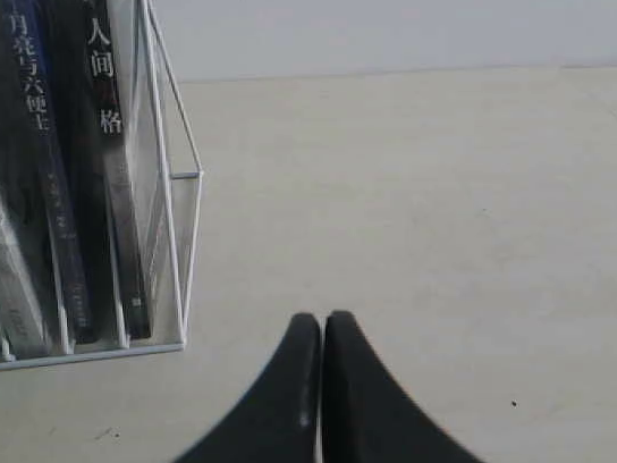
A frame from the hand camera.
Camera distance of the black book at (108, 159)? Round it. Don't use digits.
Twenty-seven centimetres.

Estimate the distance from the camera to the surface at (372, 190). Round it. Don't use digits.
Forty-eight centimetres.

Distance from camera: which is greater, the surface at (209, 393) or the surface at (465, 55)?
The surface at (465, 55).

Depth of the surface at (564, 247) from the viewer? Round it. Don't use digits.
Forty-one centimetres.

